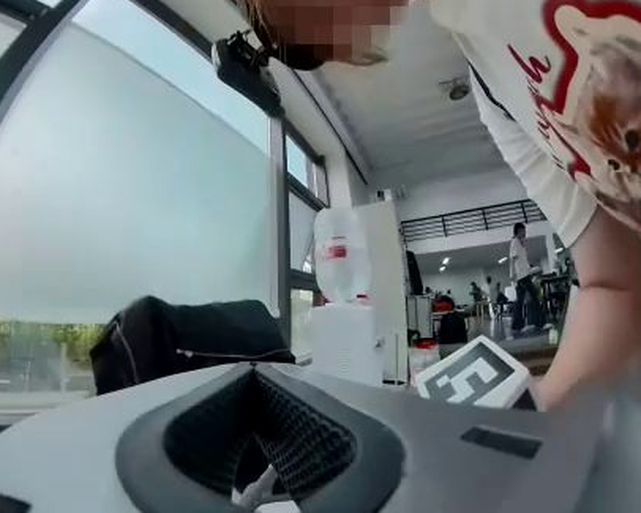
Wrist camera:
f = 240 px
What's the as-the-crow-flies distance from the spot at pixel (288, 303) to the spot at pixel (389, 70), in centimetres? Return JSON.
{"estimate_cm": 244.8}
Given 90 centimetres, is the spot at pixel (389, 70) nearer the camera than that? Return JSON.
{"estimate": false}
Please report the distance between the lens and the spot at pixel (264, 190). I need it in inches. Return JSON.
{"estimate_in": 69.1}
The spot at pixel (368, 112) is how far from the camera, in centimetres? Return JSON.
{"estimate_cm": 271.2}
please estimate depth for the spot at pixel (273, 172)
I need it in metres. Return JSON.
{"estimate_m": 1.881}
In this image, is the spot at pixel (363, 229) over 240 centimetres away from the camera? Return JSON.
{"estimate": false}
